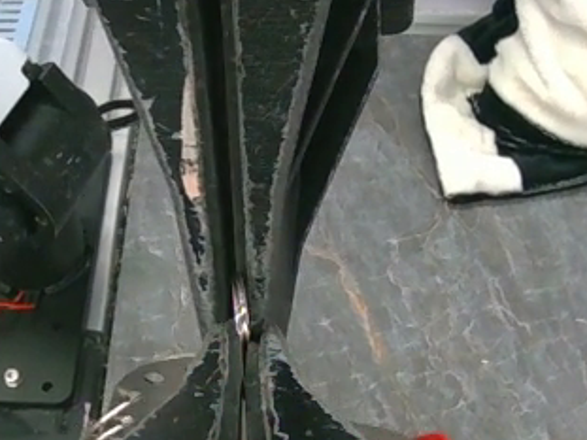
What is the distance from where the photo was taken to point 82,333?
48.4cm

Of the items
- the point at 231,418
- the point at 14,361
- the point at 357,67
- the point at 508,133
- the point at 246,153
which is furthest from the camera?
the point at 508,133

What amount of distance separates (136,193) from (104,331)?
10.7 cm

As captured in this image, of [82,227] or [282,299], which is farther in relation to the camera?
[82,227]

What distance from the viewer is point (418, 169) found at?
1.921 feet

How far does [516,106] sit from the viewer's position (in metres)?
0.575

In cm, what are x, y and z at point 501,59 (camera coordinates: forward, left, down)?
(58.6, -14.5, -11.3)

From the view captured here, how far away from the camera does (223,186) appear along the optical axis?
0.477ft

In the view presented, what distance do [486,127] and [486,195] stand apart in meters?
0.053

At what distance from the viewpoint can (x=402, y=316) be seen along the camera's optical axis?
0.516 m

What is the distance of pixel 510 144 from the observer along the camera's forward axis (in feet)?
1.909

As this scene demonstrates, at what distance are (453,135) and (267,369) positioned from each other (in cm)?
49.1

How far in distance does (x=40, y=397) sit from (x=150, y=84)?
363mm

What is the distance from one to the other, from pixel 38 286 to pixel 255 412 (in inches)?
16.28

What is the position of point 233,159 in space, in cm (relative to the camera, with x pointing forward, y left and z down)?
(14.4, 1.1, -1.1)

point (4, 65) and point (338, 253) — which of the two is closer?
point (4, 65)

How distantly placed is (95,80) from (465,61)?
277 mm

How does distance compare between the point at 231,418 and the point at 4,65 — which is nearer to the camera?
the point at 231,418

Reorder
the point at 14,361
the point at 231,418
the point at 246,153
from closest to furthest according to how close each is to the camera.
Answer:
the point at 231,418 < the point at 246,153 < the point at 14,361

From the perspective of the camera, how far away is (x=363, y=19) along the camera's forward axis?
0.166 metres

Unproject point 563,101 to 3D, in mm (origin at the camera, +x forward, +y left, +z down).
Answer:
(550, -177, -78)

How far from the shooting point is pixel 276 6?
0.130 m

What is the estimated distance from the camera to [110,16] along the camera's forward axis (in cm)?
13.3
